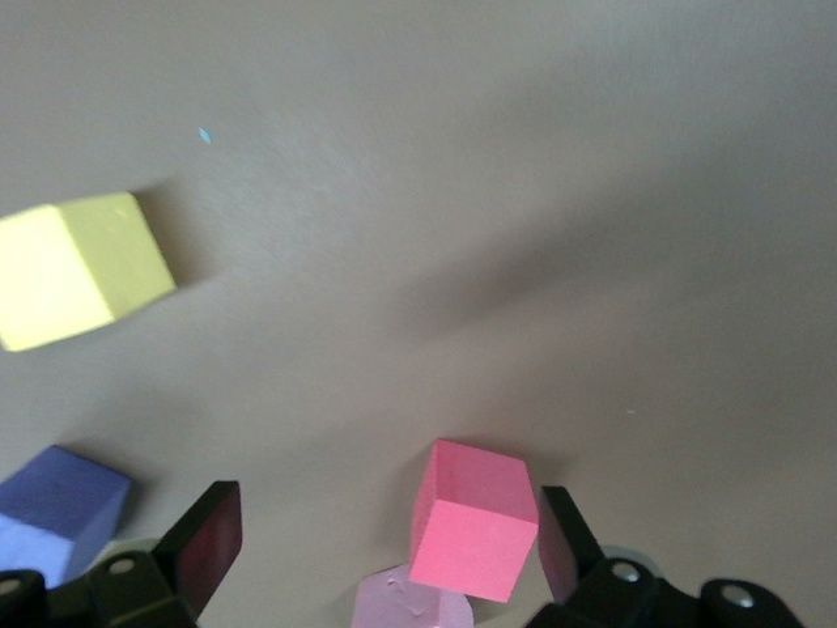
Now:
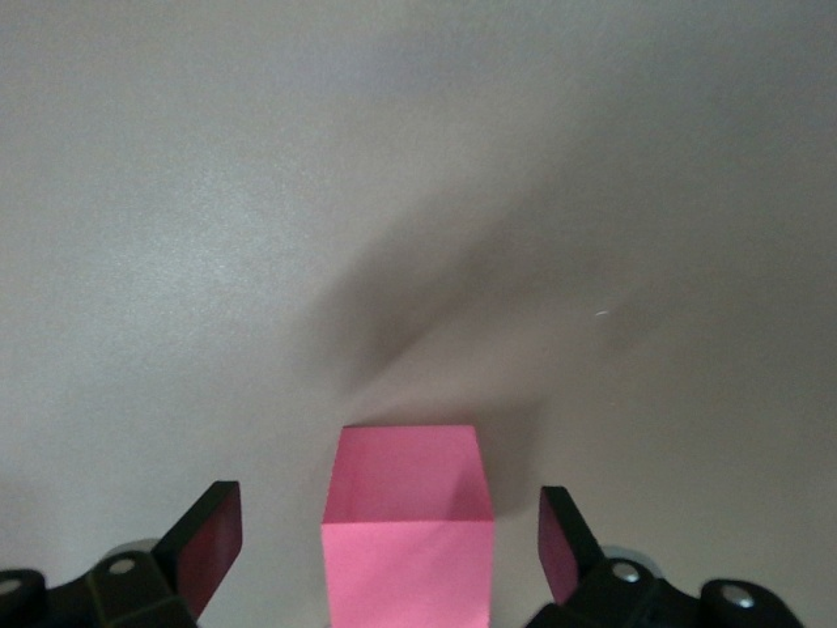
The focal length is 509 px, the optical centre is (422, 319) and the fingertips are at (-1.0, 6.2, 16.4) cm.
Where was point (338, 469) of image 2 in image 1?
[438, 465]
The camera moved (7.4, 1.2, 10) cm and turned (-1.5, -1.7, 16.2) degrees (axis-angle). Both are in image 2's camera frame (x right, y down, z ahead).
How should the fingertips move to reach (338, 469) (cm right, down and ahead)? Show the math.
Match in image 1: (438, 465)
Lens distortion: small
With the camera's turn undone = (438, 465) rotated by (1.5, 1.7, -16.2) degrees = (491, 439)
Disparity in x = 491 - 338 = 153 px
Pixels from centre = 491 - 422 = 69 px
Depth = (focal length * move right - pixels from centre * move ahead) / disparity = (509 * 7.4 - 69 * 10) / 153 = (3766.6 - 690) / 153 = 3076.6 / 153 = 20.1 cm
Right of the camera = (x - centre x) * depth / focal length = (338 - 422) * 20.1 / 509 = -3.3 cm
Down from the camera = (y - centre y) * depth / focal length = (469 - 319) * 20.1 / 509 = 5.9 cm
From the fingertips = (right, down, depth) - fingertips = (-3.3, 5.9, 20.1) - (-1.0, 6.2, 16.4) = (-2.3, -0.3, 3.7) cm
Between the fingers? no
